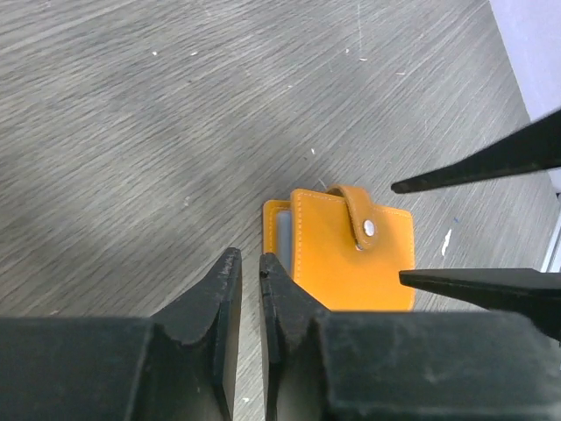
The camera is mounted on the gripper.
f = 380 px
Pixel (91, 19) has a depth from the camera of 158 mm.
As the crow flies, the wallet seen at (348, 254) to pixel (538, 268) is 366 mm.
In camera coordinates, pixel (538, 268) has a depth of 464 mm.
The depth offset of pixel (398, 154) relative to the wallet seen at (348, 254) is 83 mm.
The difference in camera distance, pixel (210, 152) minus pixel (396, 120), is -113 mm.
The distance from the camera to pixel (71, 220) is 145 mm.
